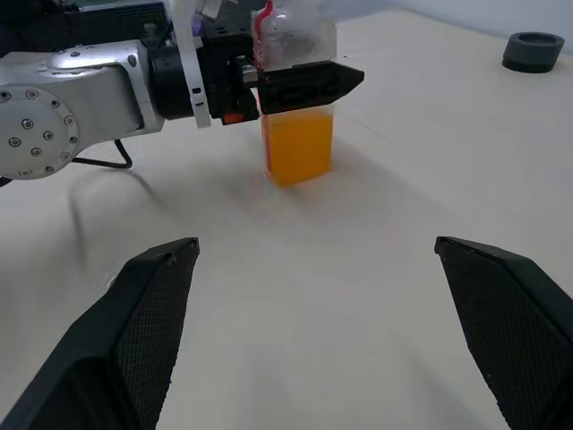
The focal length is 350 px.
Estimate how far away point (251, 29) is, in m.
0.242
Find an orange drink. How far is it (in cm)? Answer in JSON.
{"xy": [299, 143], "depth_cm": 29.5}
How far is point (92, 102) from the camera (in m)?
0.226
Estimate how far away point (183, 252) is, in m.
0.090
